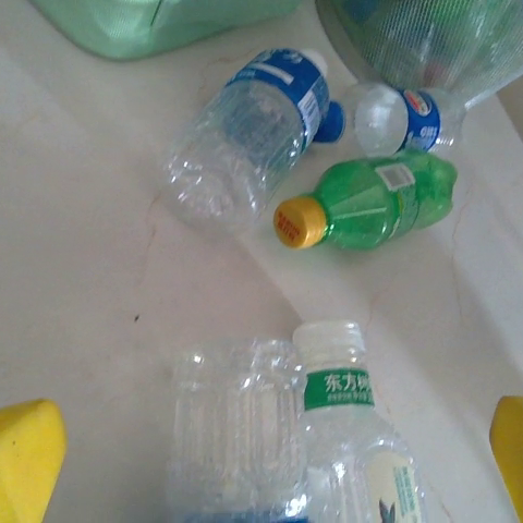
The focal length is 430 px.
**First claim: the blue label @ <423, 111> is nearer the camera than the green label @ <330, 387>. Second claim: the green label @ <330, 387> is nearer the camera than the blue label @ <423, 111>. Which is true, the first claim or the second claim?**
the second claim

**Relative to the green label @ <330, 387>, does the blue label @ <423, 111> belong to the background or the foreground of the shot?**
the background

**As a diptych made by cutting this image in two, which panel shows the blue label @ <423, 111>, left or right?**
right

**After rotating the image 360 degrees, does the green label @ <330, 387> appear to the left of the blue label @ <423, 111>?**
yes

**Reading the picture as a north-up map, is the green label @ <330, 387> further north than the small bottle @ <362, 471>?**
yes

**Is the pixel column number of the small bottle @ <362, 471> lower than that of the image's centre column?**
no

